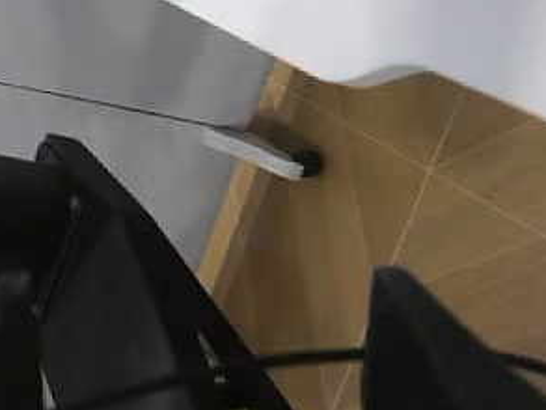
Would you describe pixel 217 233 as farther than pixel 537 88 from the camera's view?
Yes

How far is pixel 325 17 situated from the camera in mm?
453

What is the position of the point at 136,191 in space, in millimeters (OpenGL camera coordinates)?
(-240, 24, -1598)

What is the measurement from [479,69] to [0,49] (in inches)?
42.12

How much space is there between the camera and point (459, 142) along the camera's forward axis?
4.394 ft

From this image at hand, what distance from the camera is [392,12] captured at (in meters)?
0.420

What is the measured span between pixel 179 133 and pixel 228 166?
143 millimetres

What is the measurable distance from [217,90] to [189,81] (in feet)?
0.215

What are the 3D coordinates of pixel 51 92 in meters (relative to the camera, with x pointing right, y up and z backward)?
(-0.345, 0.175, -1.394)

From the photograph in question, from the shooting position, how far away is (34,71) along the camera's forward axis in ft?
4.477

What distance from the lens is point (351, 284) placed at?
4.846 ft

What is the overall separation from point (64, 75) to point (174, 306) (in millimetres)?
956

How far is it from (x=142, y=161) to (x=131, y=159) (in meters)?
0.025

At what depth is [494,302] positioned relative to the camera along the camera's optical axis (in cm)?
127.6

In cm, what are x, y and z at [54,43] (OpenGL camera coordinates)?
(-33.2, 24.6, -136.3)

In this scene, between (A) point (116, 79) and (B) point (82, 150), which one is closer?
(B) point (82, 150)

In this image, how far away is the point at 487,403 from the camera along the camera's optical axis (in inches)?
3.49

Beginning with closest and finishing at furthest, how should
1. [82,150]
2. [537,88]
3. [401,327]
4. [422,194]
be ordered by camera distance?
[401,327] → [537,88] → [82,150] → [422,194]

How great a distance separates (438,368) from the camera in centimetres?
9.4

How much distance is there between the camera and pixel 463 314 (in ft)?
4.303

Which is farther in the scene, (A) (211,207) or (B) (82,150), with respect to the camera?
(A) (211,207)

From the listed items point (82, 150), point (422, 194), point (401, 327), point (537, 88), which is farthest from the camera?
point (422, 194)

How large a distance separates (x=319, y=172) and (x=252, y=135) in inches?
7.41
